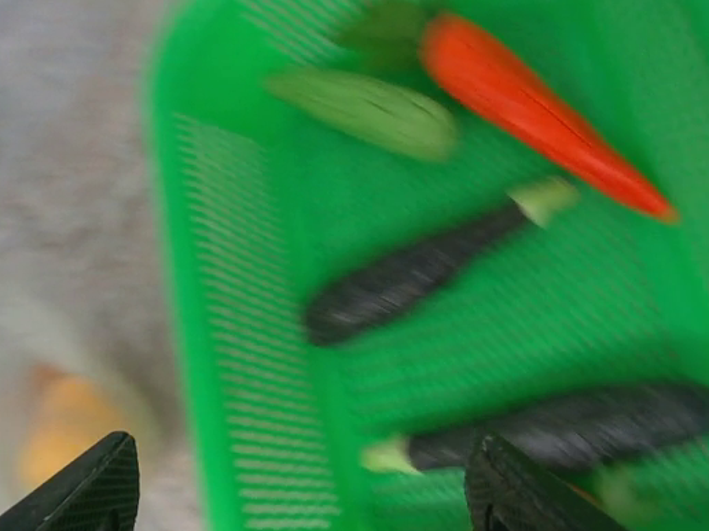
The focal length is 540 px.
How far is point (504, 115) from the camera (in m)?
0.278
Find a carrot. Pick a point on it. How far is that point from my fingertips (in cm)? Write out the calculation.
Where the fingertips would meet: at (301, 460), depth ≈ 9.5 cm
Carrot: at (532, 99), depth ≈ 27.0 cm
Forward = object depth - fingertip depth = 27.0 - 9.5 = 17.5 cm
Right of the fingertips ≈ 12.1 cm
Down from the fingertips ≈ -11.8 cm
Distance = sqrt(forward^2 + right^2 + down^2) = sqrt(17.5^2 + 12.1^2 + (-11.8)^2) = 24.3 cm
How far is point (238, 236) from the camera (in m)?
0.319
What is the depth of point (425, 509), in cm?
29.8
